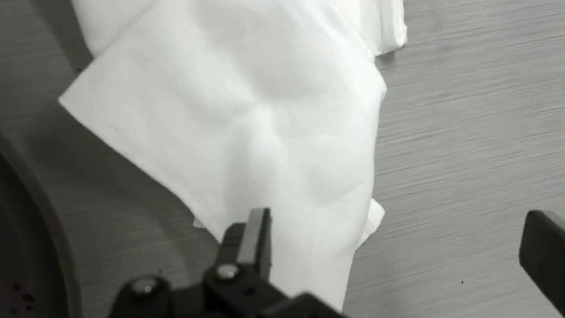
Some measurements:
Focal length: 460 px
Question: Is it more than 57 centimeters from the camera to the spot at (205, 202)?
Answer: No.

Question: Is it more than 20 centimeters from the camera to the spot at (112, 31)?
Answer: Yes.

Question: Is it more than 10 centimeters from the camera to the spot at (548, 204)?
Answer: Yes.

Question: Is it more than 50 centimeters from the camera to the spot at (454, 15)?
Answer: No.

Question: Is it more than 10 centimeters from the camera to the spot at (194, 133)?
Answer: Yes.

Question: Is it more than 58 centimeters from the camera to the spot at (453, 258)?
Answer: No.

